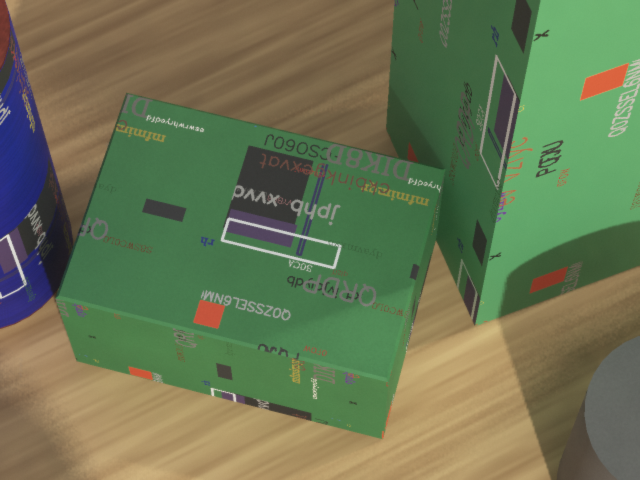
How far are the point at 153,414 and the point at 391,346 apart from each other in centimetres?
8.3

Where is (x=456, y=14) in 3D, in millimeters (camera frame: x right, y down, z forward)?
(32, -53, 463)

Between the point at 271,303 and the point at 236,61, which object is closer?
the point at 271,303

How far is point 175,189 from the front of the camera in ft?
1.732

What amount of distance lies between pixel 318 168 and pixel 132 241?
0.054m

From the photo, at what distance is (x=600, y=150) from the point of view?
48.0 centimetres

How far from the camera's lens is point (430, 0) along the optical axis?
0.483 m

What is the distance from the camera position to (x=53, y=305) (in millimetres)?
569

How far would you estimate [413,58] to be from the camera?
0.522 m

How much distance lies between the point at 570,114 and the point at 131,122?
0.450 ft

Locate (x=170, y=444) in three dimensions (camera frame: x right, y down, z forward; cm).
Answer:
(-4.2, 5.8, 55.2)

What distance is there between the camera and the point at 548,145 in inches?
18.30

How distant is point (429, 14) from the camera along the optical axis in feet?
1.603

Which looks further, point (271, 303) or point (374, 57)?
point (374, 57)

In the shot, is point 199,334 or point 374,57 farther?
point 374,57

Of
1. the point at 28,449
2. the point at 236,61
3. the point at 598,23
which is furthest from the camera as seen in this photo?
the point at 236,61

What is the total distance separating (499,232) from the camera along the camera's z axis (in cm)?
50.4

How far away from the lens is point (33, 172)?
1.654ft

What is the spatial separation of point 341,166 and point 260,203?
24 millimetres

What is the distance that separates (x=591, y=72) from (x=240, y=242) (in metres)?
0.124

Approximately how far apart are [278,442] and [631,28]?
0.182 m

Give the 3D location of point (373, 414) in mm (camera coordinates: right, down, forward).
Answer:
(15, 48, 534)

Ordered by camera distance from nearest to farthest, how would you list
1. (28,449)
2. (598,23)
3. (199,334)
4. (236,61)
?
1. (598,23)
2. (199,334)
3. (28,449)
4. (236,61)
